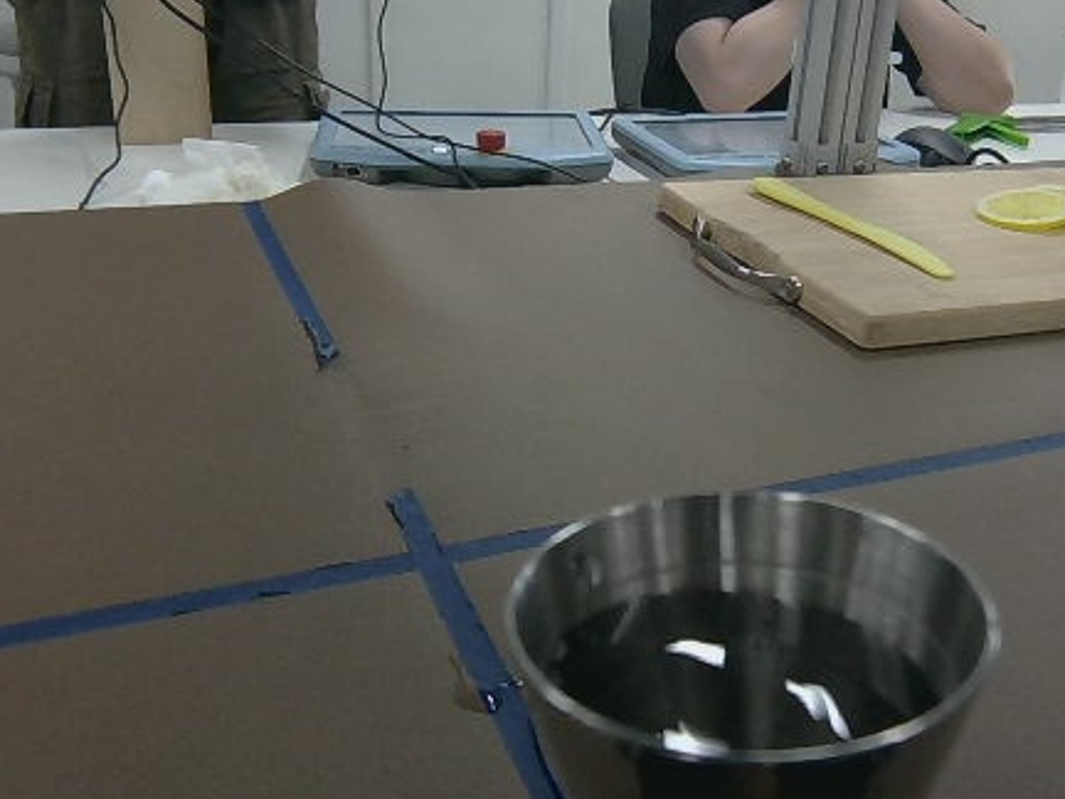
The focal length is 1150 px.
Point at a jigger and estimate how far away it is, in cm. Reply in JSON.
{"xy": [753, 669], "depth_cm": 22.4}
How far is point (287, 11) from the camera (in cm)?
156.2
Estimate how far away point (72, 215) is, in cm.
63.5
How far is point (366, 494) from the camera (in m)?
0.39
